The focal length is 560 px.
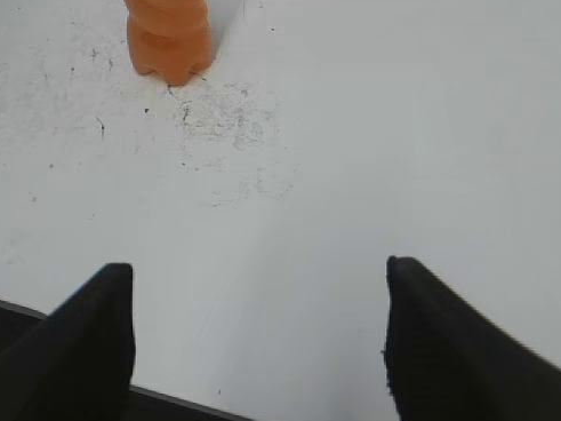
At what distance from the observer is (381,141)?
1.348 ft

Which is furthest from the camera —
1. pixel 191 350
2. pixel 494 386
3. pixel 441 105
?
pixel 441 105

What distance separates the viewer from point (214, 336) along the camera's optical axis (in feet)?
1.08

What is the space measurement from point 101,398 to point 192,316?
0.780ft

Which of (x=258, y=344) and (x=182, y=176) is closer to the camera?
(x=258, y=344)

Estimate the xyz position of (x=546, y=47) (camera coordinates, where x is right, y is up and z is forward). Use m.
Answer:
(0.221, 0.136, 0.470)

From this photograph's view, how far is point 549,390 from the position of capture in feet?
0.24

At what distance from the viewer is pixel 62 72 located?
0.42 metres

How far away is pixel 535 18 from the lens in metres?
0.49

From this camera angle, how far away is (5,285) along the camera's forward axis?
332mm

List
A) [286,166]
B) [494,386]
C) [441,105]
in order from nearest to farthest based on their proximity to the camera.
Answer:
[494,386]
[286,166]
[441,105]

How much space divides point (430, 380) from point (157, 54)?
1.050 ft

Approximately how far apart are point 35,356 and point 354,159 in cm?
33.5

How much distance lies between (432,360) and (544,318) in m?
0.29

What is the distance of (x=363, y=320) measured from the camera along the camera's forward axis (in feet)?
1.12

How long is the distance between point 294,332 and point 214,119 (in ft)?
0.55

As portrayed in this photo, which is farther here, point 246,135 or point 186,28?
point 246,135

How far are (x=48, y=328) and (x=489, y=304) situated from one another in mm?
313

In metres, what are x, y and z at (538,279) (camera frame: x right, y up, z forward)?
(0.164, -0.044, 0.364)

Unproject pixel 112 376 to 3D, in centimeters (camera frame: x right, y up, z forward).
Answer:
(-3.1, -3.0, 10.4)

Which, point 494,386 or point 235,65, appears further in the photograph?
point 235,65

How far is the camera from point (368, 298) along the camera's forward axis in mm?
348

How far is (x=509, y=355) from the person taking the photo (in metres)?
0.08
